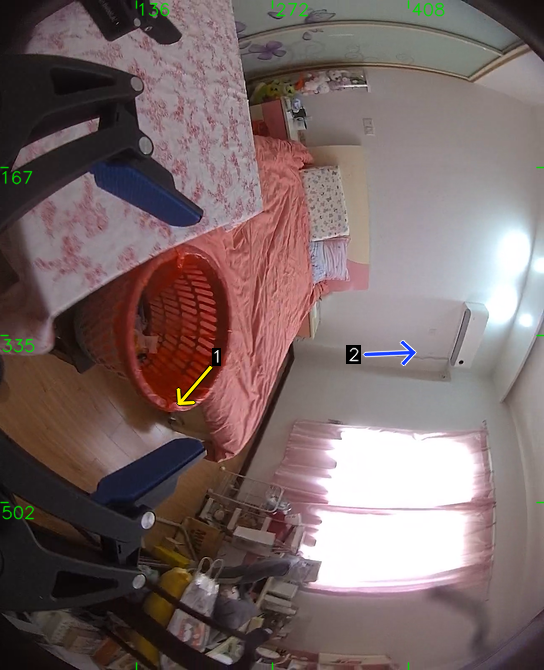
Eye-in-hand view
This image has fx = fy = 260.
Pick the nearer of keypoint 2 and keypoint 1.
keypoint 1

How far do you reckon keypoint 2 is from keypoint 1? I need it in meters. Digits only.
3.24

